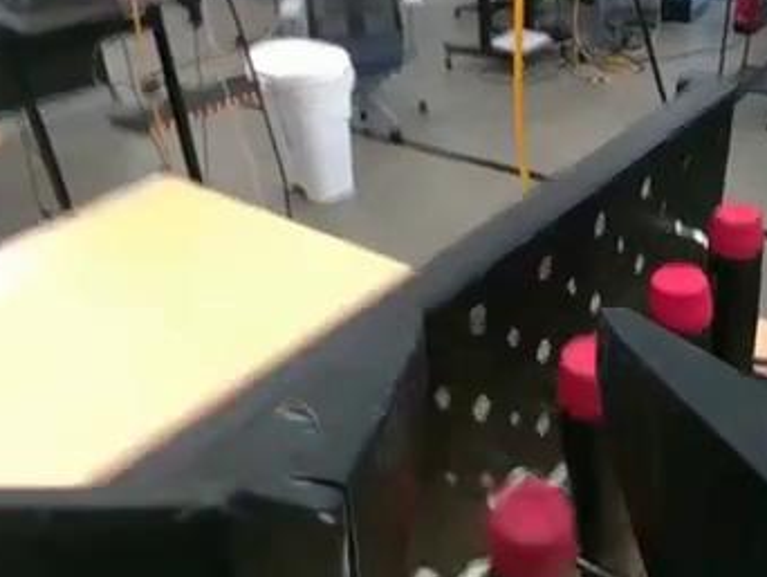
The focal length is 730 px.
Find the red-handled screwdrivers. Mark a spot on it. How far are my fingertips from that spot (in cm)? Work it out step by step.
Where the fingertips would meet: at (524, 344), depth ≈ 11.0 cm
Red-handled screwdrivers: at (676, 292), depth ≈ 16.4 cm
Ahead = object depth - fingertip depth = 16.4 - 11.0 = 5.4 cm
Right of the fingertips ≈ 3.9 cm
Down from the fingertips ≈ -0.2 cm
Total distance = √(ahead² + right² + down²) = √(5.4² + 3.9² + (-0.2)²) = 6.7 cm
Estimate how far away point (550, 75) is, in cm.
454.6
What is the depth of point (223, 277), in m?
1.179
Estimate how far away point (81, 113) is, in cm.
388.5
